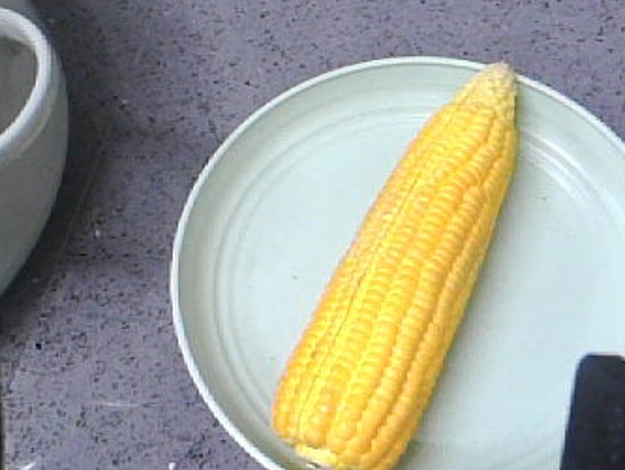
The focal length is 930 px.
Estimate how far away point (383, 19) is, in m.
0.467
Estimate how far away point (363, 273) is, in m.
0.345
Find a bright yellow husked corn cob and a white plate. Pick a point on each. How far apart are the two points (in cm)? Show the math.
Bright yellow husked corn cob: pixel (368, 358), depth: about 32.7 cm
White plate: pixel (584, 271), depth: about 37.4 cm
Difference across the image: about 9.3 cm
Depth difference = 37.4 - 32.7 = 4.7 cm
Distance = sqrt(difference across the image^2 + depth difference^2) = sqrt(9.3^2 + 4.7^2) = 10.4 cm
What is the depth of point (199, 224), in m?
0.390
